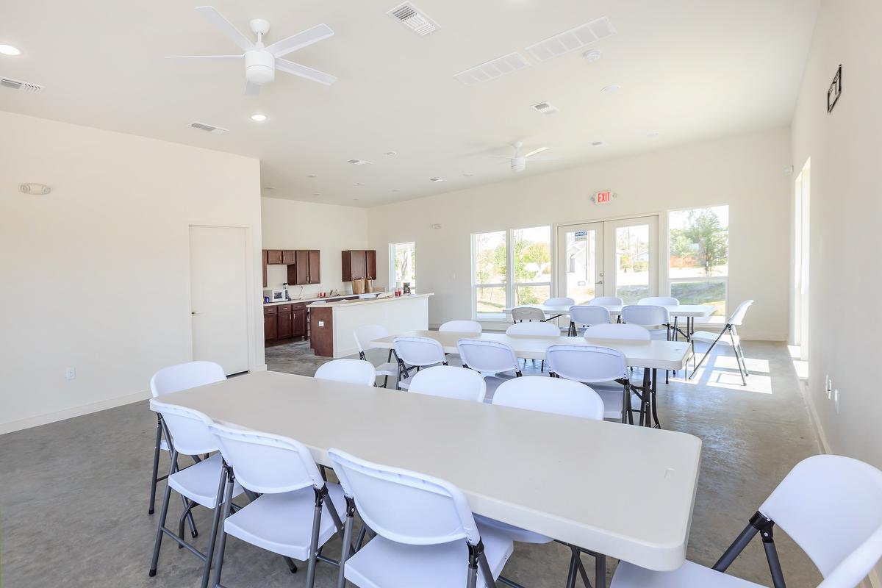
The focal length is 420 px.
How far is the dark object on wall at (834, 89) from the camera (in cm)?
272.1
